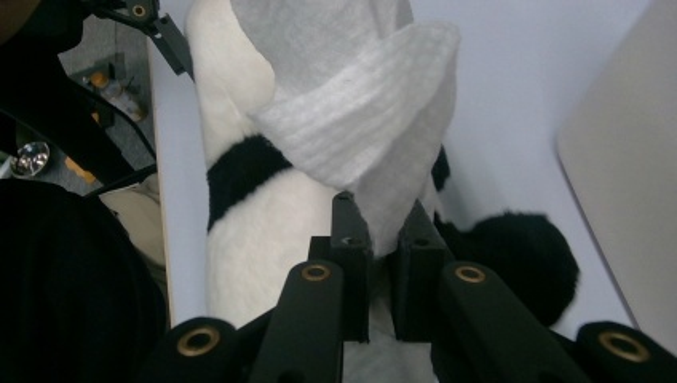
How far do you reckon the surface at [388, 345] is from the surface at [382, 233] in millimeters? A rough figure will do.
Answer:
29
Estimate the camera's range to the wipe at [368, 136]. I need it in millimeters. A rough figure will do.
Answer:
86
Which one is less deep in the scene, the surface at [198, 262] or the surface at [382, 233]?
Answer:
surface at [382, 233]
